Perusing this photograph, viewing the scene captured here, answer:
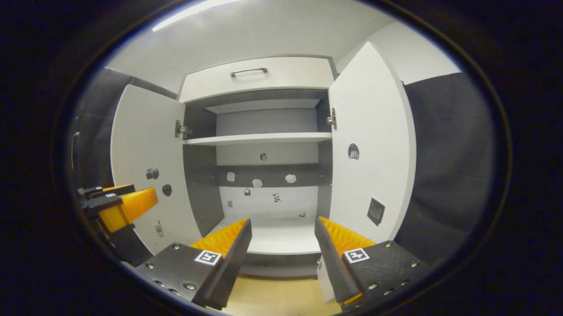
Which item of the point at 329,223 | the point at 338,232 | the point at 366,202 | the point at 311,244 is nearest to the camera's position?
the point at 338,232

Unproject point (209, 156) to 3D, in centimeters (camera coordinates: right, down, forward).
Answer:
(-33.2, -2.4, 58.6)

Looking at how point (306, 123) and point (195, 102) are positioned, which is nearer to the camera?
point (195, 102)

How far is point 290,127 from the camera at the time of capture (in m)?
0.676

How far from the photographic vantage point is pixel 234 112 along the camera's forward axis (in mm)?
661

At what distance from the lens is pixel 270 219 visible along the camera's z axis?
0.703 m

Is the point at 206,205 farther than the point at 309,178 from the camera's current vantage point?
No

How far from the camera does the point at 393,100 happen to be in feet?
0.393

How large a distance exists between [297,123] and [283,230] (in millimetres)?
603

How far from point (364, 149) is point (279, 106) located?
0.495 meters

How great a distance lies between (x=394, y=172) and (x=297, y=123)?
0.590 m

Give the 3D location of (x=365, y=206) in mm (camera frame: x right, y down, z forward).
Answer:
(142, 86, 200)

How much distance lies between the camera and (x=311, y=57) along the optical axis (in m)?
0.353

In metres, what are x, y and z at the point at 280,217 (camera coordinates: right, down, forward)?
(-0.009, 0.337, 0.704)

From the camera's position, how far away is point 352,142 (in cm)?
26.0

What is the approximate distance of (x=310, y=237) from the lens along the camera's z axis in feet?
1.826

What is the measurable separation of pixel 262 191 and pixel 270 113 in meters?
0.443

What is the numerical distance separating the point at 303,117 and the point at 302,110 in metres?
0.043

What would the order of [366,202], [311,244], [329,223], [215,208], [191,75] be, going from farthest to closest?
[215,208] → [311,244] → [191,75] → [366,202] → [329,223]

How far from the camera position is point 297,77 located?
0.362 meters

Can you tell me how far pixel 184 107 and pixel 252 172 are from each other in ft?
1.488

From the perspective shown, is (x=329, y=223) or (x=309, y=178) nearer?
(x=329, y=223)

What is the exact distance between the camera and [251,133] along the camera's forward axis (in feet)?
2.216
